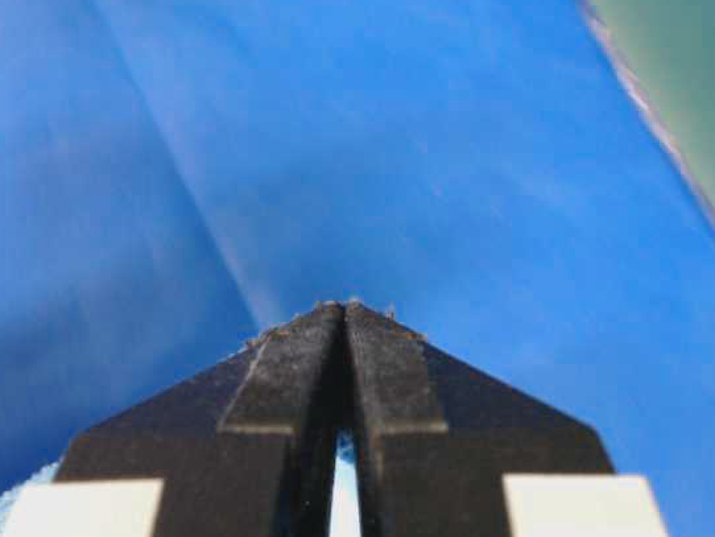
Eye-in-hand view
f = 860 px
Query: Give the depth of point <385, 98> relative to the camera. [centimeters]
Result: Close to 30.5 centimeters.
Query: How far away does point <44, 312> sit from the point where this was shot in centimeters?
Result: Depth: 27.6 centimeters.
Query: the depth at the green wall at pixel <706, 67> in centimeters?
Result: It's roughly 31.9 centimeters from the lens.
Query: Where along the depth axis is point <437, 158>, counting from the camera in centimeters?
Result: 30.0 centimeters or so.
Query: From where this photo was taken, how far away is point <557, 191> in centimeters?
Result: Its depth is about 30.0 centimeters.
